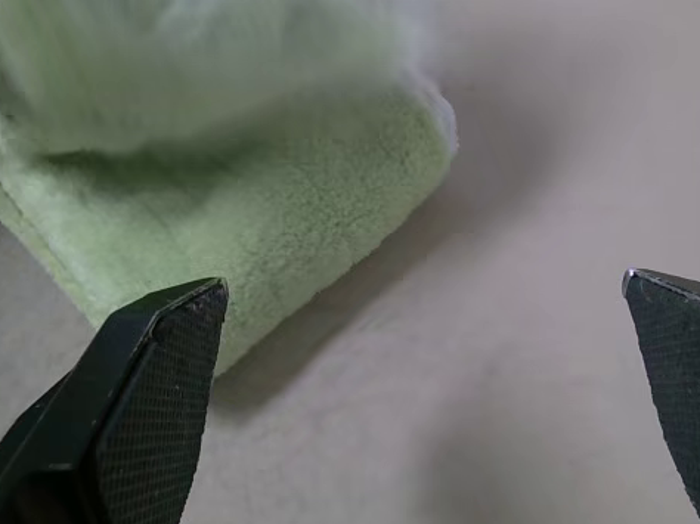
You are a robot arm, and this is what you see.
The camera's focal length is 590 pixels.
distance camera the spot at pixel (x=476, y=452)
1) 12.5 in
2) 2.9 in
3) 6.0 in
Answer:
3
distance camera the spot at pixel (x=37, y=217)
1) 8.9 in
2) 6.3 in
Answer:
2
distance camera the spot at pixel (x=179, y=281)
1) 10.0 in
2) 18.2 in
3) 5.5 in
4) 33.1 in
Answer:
3
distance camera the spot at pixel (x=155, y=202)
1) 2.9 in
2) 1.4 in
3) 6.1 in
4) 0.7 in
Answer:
3
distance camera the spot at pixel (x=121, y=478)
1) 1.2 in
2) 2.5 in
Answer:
2
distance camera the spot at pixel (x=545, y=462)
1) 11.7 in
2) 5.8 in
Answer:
2
